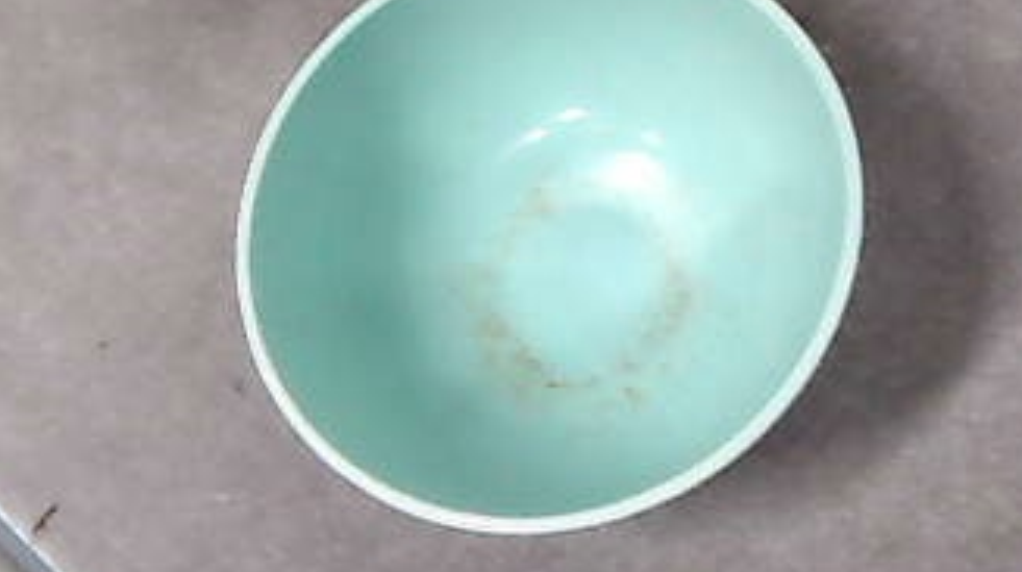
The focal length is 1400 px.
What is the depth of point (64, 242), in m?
0.37
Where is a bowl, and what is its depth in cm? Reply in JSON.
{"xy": [551, 226], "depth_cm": 32.3}
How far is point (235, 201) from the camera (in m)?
0.36
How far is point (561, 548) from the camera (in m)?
0.31
